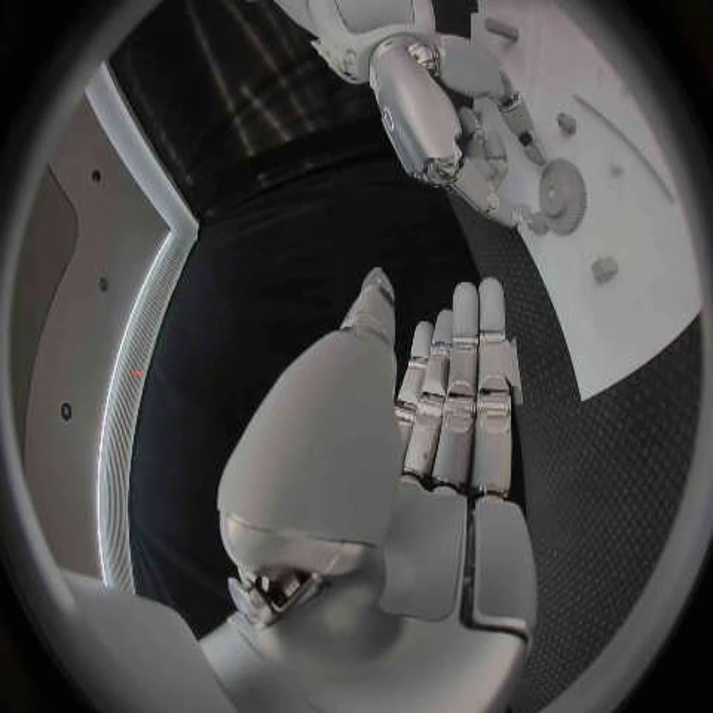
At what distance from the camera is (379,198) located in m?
0.945

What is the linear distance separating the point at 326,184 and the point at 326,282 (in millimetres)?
693

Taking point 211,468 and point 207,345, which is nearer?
point 211,468

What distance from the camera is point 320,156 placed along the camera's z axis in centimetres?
112.1

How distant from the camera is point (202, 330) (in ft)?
2.724

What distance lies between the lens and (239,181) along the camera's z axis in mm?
1164

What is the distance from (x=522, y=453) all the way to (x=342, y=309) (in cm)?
63.6

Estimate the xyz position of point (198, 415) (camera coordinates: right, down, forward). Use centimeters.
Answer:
(-68.4, 19.9, 67.3)

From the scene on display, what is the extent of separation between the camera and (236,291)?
0.872 meters

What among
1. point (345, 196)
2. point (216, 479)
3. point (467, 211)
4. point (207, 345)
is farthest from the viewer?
point (345, 196)

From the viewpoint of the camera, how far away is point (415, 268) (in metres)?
0.747

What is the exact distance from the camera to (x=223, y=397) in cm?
68.2

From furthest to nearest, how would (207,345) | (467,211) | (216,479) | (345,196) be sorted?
(345,196) → (207,345) → (216,479) → (467,211)

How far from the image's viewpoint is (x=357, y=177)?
1059mm

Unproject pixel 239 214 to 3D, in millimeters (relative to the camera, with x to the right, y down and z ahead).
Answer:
(-871, -819, 1169)

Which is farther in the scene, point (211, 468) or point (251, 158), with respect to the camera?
point (251, 158)

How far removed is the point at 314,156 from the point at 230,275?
86.7 centimetres

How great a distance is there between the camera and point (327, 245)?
869 millimetres

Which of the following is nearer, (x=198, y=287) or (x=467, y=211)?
(x=467, y=211)

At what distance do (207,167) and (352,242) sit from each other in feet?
4.181

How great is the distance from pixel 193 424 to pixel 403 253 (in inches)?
41.68

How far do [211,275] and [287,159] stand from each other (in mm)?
831

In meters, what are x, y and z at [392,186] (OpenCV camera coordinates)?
(0.180, -0.758, 0.969)
